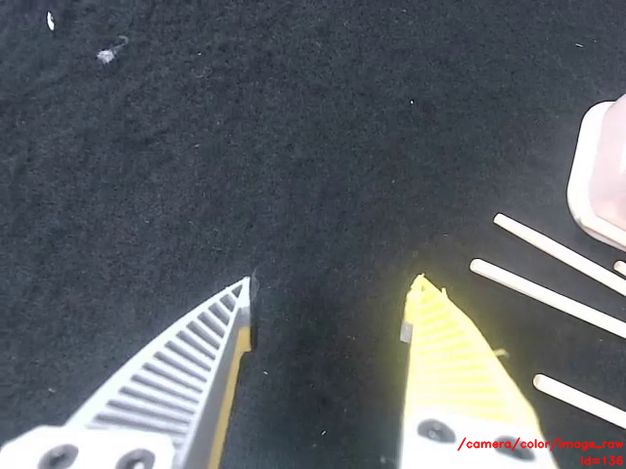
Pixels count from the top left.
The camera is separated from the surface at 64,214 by 163 millimetres.
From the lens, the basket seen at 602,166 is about 183 millimetres away.
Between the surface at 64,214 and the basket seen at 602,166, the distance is 212 millimetres.
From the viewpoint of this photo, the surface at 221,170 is 179 millimetres away.
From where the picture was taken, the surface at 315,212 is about 180 millimetres away.
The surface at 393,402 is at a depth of 162 millimetres.
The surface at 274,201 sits 179 millimetres from the camera.
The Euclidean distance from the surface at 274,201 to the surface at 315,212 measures 17 millimetres.
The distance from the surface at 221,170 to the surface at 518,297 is 131 millimetres.
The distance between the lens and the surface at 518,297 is 182 millimetres.
